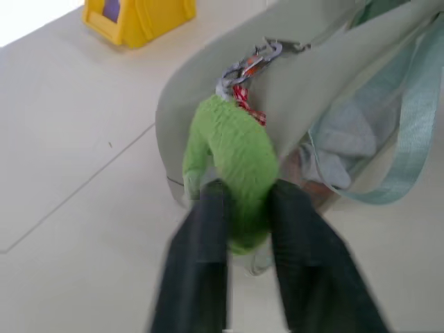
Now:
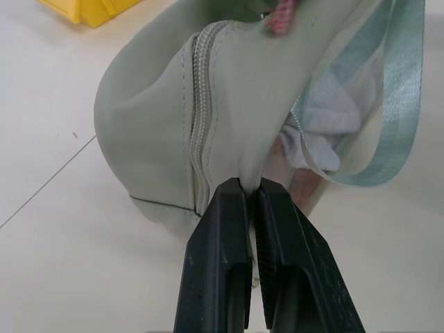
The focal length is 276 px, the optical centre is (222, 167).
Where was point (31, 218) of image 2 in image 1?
[69, 215]
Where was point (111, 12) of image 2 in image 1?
[148, 36]
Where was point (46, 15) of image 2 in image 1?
[92, 37]
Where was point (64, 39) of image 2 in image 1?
[106, 59]
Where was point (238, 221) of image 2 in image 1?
on the gripper
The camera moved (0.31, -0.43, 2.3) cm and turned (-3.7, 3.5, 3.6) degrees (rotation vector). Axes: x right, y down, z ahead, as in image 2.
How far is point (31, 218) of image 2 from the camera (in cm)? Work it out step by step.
Match in image 1: (69, 215)
Lens distortion: small
Corrected for the turn = (69, 215) rotated by (3.7, -3.5, -3.6) degrees = (51, 208)
Disparity in x = 51 - 31 = 20 px
Pixels from centre = 51 - 222 = -171 px
Depth = (focal length * move right - pixels from centre * move ahead) / disparity = (276 * 0.31 - (-171) * 2.3) / 20 = (85.56 - (-393.3)) / 20 = 478.86 / 20 = 23.9 cm
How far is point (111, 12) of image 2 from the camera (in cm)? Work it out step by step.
Match in image 1: (148, 36)
Lens distortion: small
Corrected for the turn = (148, 36) rotated by (3.7, -3.5, -3.6) degrees = (118, 16)
Disparity in x = 118 - 111 = 7 px, too small to triangulate
Depth by eye ~ 40.0 cm
